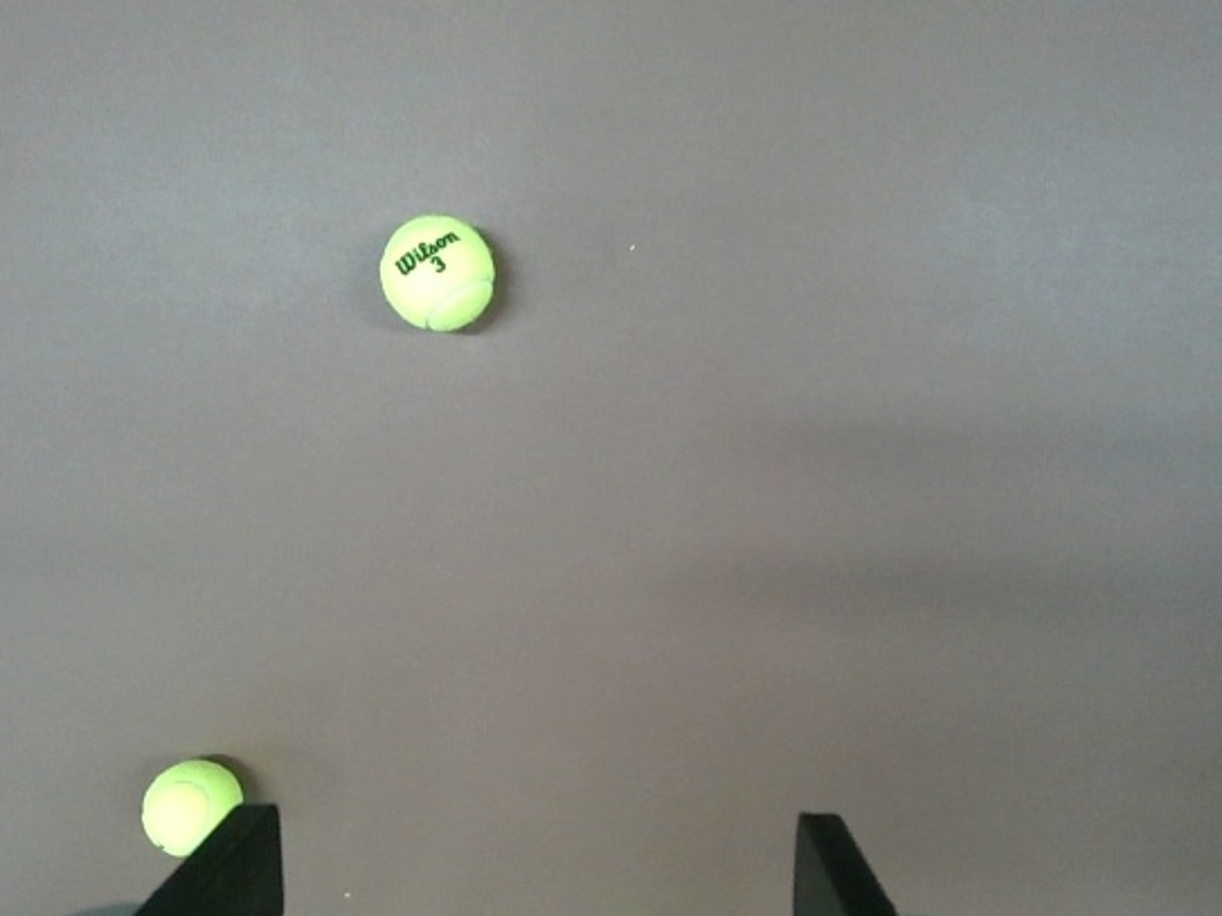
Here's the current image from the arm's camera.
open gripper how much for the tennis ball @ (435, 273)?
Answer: 3 inches
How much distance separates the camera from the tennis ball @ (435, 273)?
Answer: 20 inches
